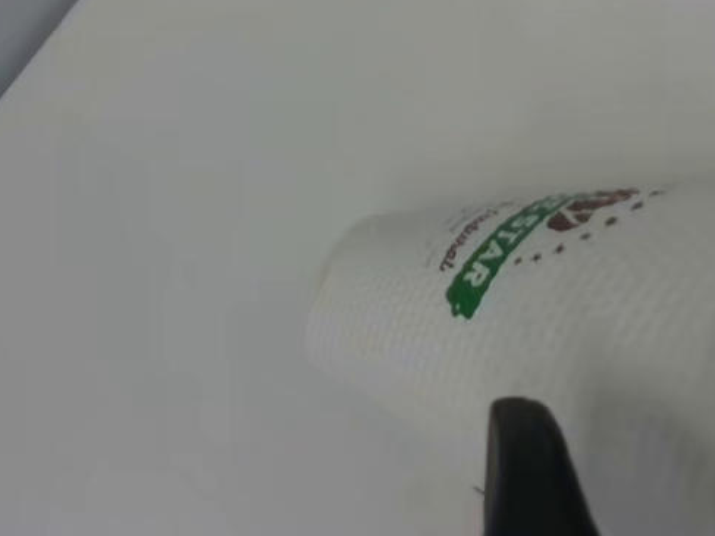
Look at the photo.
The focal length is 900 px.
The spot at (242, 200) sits 13in from the camera.
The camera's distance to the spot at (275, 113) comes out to 13in.
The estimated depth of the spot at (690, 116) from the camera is 9in.
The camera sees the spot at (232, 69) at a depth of 14in.
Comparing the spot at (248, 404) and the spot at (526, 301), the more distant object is the spot at (248, 404).
